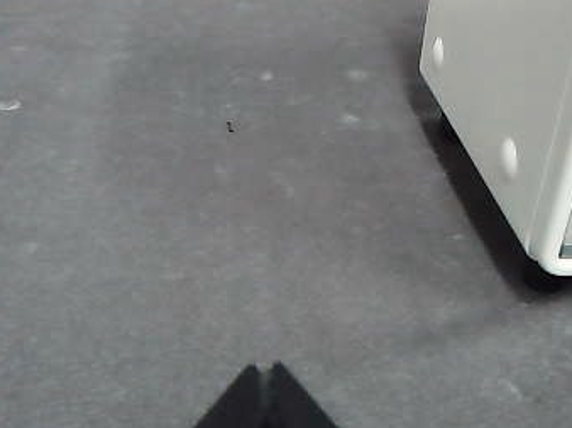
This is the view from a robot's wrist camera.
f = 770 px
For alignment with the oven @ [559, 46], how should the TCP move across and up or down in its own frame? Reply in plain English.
The in-plane displacement from the gripper axis to the oven @ [559, 46] amounts to 4.2 inches right and 1.0 inches up.

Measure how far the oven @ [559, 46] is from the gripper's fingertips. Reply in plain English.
The separation between the fingertips and the oven @ [559, 46] measures 8.5 inches.

